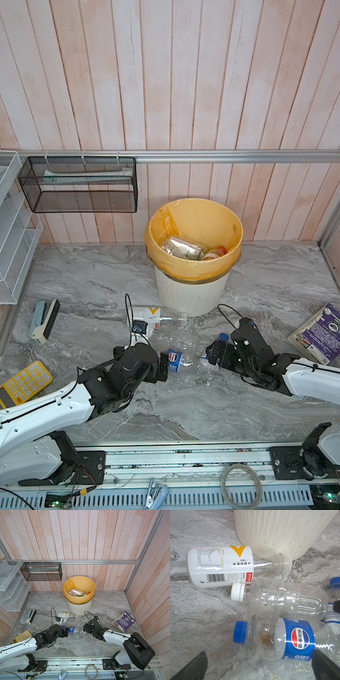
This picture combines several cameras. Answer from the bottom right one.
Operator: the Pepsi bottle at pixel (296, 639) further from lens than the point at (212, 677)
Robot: No.
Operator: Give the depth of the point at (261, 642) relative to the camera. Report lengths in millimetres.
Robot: Its depth is about 155 millimetres.
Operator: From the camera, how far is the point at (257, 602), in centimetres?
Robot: It's 17.0 centimetres away.
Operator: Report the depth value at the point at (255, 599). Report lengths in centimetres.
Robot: Around 17.1 centimetres.
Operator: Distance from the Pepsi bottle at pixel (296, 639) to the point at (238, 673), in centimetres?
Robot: About 10.6 centimetres apart.
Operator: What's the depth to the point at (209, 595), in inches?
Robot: 8.5 inches from the camera.
